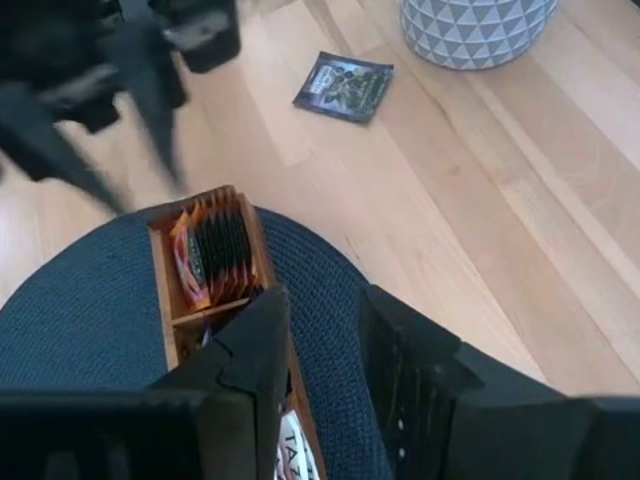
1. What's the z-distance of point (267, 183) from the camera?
~38.4 cm
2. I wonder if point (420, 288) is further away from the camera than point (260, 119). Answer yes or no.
no
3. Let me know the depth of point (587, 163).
~34.7 cm
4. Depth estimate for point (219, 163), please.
~40.0 cm
